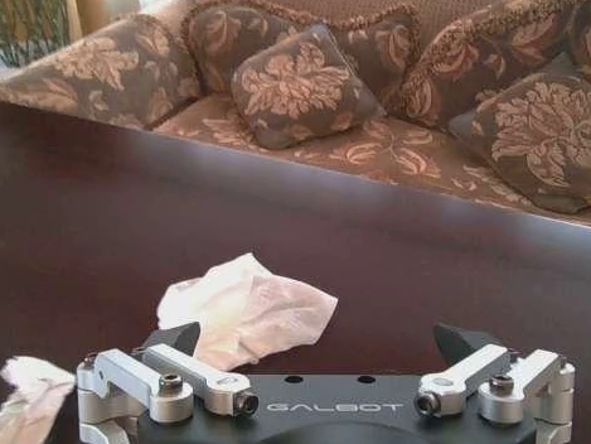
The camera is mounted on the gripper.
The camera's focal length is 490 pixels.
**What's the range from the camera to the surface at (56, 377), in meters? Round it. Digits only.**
0.3

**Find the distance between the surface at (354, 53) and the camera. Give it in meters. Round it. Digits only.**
1.4

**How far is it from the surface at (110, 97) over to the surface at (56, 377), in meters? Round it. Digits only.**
1.1

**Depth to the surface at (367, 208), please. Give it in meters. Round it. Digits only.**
0.4

